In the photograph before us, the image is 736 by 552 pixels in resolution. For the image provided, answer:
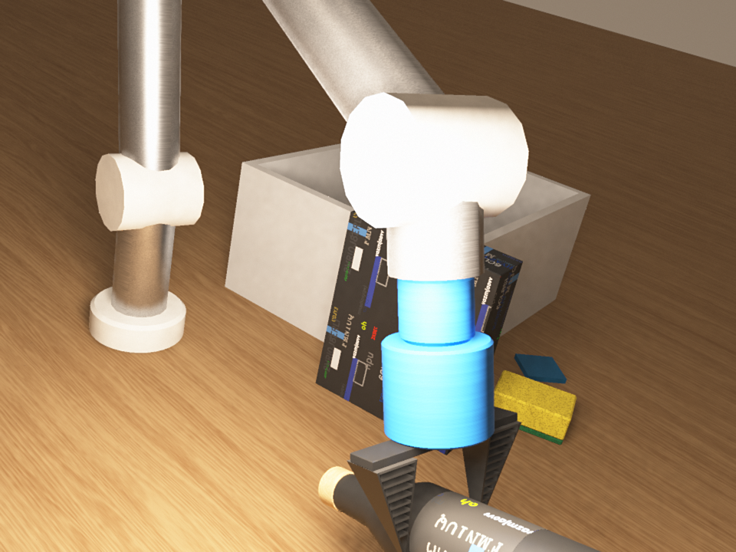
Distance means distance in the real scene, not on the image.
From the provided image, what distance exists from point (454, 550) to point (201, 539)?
0.26 metres

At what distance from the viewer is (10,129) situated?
1402 millimetres

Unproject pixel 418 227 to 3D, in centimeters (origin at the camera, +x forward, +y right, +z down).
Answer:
(47.0, 2.9, -2.8)

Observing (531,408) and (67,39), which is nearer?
(531,408)

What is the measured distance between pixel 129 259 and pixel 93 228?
1.043 feet

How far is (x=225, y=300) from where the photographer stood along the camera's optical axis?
1010 millimetres

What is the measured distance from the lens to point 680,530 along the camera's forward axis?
2.555 ft

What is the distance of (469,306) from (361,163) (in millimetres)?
108

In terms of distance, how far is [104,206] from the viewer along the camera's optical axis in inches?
32.40

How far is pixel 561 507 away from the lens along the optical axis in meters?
0.77

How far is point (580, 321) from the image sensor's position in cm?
116.3

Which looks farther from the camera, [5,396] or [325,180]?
[325,180]

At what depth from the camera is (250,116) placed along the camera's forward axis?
1.78 metres

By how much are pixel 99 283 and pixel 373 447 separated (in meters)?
0.60

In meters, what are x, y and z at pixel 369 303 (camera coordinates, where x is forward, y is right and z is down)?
(0.813, 0.001, 0.027)

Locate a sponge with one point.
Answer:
(536, 405)

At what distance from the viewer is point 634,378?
1.04 meters

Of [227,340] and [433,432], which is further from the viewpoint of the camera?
[227,340]
